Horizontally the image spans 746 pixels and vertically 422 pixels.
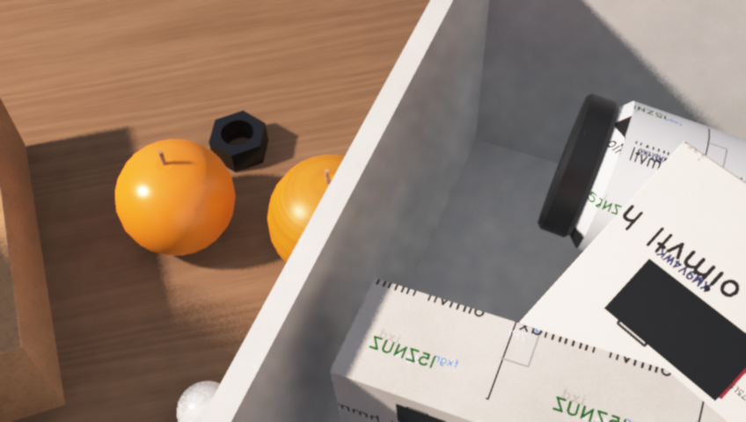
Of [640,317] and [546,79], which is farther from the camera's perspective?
[546,79]

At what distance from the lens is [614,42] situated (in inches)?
18.47

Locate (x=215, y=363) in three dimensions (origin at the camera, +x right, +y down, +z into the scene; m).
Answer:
(-0.085, 0.082, 0.490)

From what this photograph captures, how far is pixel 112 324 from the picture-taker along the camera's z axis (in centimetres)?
50.6

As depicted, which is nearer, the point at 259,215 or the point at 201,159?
the point at 201,159

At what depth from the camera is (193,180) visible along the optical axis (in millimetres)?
491

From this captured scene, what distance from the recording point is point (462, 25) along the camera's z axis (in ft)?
1.430

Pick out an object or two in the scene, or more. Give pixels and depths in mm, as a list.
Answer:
- nut (236, 130): 576 mm

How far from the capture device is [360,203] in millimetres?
359

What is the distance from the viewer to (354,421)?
0.350 m

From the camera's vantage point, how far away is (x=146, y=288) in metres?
0.519

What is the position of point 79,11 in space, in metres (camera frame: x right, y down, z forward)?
(-0.212, -0.144, 0.656)

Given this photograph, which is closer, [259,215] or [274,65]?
[259,215]

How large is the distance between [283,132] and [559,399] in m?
0.322

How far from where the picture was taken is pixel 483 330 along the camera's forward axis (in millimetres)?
327

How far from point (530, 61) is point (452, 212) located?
0.327ft

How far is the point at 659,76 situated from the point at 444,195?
0.444 ft

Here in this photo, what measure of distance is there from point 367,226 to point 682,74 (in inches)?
7.85
